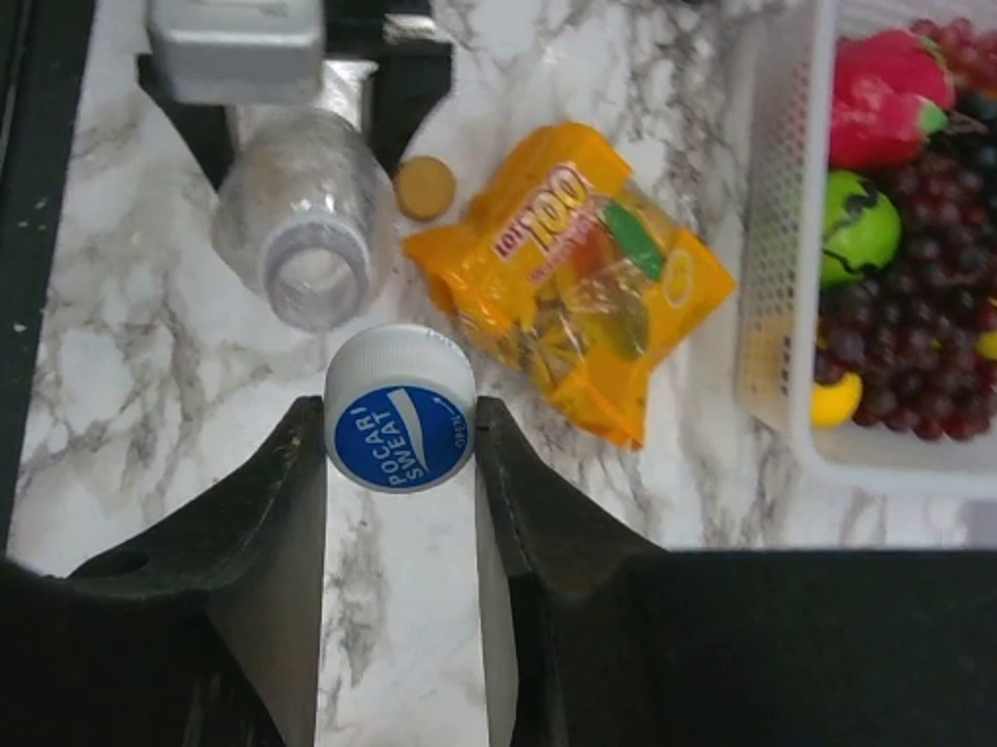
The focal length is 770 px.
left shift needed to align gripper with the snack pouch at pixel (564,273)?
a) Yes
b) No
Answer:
b
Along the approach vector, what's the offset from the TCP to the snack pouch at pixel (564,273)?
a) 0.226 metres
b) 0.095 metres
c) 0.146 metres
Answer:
a
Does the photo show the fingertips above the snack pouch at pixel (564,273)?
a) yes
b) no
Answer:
b
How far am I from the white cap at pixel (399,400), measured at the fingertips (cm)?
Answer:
1.5 centimetres.
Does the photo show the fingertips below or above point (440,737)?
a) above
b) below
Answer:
a
